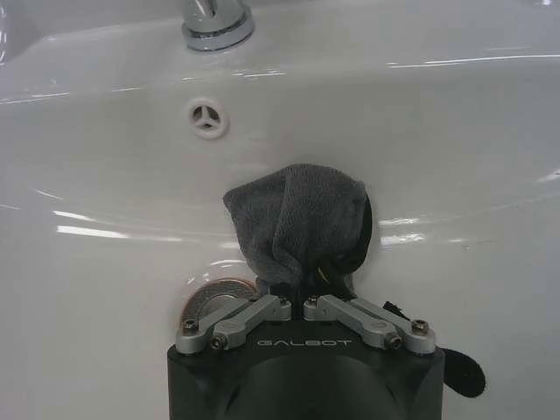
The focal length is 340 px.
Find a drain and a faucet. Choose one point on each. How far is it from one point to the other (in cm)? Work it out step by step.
Drain: at (206, 115), depth ~ 21.4 cm
Faucet: at (216, 25), depth ~ 21.8 cm
Offset in the image plane ~ 6.0 cm
Depth offset = 21.8 - 21.4 = 0.4 cm
Total distance = sqrt(offset in the image plane**2 + depth offset**2) = sqrt(6.0**2 + 0.4**2) = 6.0 cm
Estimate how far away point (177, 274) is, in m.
0.268
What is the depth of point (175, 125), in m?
0.221
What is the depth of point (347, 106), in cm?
19.5
